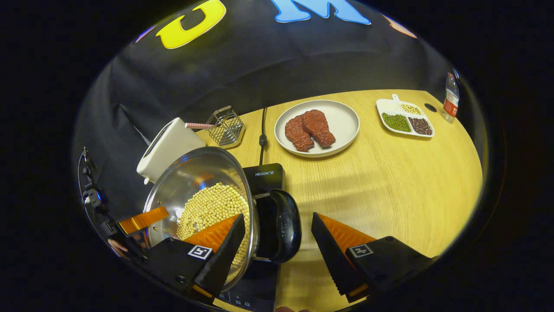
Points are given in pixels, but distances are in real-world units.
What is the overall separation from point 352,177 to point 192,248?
0.848 feet

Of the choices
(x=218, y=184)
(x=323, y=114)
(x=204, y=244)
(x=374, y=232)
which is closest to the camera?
(x=204, y=244)

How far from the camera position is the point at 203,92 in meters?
0.416

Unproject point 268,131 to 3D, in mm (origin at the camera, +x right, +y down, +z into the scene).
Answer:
(-29, -93, 393)

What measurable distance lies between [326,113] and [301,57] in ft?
0.769

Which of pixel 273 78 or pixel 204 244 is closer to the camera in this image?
pixel 204 244

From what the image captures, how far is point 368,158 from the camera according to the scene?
0.235m

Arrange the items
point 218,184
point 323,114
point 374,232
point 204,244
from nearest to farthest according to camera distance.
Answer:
point 204,244 < point 374,232 < point 218,184 < point 323,114

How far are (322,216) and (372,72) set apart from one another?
0.543 m

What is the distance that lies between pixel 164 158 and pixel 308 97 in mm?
515

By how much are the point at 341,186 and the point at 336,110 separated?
0.778 ft

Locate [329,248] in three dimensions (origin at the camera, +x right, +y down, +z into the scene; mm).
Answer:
(42, 82, 85)

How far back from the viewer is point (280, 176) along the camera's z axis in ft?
0.748

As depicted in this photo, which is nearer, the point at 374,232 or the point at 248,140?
the point at 374,232

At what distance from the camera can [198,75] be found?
0.354m

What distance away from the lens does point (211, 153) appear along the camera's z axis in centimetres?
20.9

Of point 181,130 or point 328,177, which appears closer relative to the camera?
point 328,177

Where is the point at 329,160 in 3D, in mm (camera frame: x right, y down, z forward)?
(105, 1, 270)

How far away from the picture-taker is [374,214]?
17.0 cm

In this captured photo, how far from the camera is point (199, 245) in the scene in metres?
0.075

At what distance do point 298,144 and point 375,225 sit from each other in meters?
0.238

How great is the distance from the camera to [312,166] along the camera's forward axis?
0.276 m

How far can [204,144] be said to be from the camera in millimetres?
442
